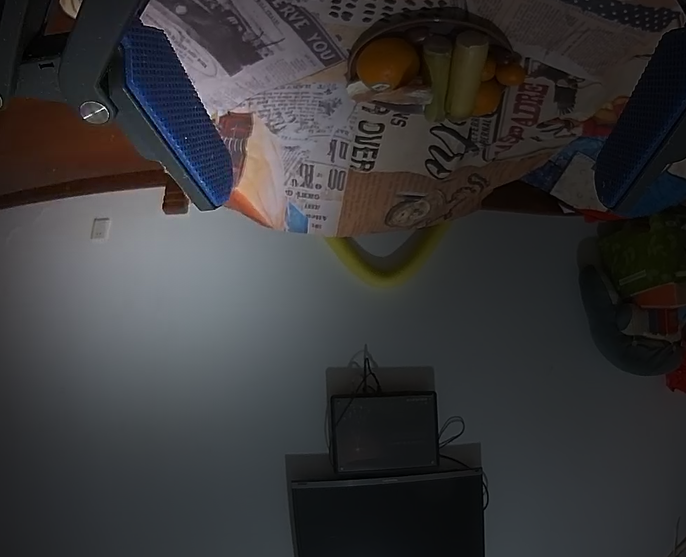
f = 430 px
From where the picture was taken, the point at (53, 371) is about 1.56 meters away.
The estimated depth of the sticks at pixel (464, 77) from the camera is 0.42 meters.
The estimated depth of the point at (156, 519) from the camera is 1.43 meters.
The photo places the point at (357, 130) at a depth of 0.65 meters.
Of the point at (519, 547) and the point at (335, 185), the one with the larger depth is the point at (519, 547).
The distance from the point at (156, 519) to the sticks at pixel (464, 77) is 1.77 meters.
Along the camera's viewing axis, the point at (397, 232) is 1.76 meters out.
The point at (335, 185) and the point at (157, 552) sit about 1.58 meters from each other.
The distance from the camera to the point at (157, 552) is 1.39 meters.
